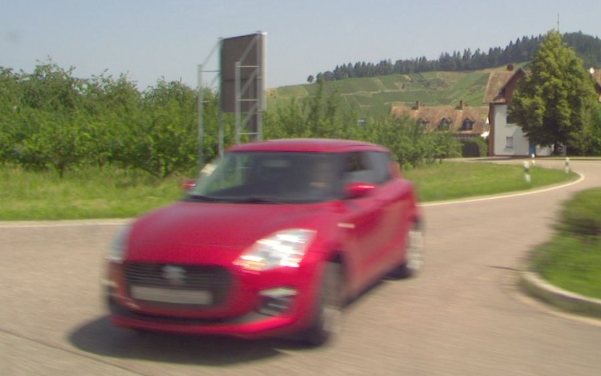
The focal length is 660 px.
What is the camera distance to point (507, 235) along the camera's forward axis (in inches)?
397

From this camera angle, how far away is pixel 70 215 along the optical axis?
14.3 metres

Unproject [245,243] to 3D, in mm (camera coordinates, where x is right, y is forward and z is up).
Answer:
(-353, 4642, -357)

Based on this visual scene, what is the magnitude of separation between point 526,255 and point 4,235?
8.28 metres

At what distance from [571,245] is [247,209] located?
3.47 m

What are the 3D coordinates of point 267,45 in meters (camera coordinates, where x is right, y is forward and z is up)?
(-0.73, 15.58, 3.22)

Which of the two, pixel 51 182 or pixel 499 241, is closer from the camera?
pixel 499 241

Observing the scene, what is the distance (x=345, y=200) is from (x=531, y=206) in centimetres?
1083

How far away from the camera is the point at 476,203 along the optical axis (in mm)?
16079

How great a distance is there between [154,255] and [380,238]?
226cm

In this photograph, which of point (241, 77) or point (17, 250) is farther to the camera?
point (241, 77)

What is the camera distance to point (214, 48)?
666 inches

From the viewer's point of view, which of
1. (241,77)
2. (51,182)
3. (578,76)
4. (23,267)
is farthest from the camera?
(578,76)

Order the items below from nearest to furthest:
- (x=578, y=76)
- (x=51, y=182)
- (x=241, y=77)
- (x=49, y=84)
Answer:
(x=241, y=77), (x=51, y=182), (x=578, y=76), (x=49, y=84)

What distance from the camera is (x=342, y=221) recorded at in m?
5.29

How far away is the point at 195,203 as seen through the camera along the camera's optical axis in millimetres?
5428

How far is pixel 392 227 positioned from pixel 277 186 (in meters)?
1.25

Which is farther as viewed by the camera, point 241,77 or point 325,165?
point 241,77

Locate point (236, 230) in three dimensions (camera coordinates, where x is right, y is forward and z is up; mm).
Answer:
(-425, 4752, -278)

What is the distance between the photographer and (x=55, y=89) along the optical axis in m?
73.4

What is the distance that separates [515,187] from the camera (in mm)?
22120

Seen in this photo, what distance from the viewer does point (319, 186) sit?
19.3ft

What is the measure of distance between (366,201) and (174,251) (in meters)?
1.77
